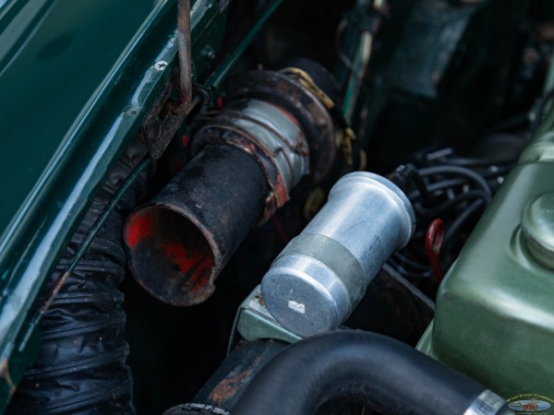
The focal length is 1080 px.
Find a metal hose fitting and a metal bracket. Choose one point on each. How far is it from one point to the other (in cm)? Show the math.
Metal hose fitting: at (229, 185), depth ≈ 72.9 cm
Metal bracket: at (258, 323), depth ≈ 71.2 cm
Gap across the image ≈ 9.3 cm
Depth gap = 72.9 - 71.2 = 1.7 cm
Distance = √(gap across the image² + depth gap²) = √(9.3² + 1.7²) = 9.5 cm
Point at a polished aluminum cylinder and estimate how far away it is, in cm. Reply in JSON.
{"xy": [337, 254], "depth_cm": 65.8}
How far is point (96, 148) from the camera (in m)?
0.65
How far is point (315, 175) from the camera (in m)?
0.84
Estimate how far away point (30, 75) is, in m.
0.67
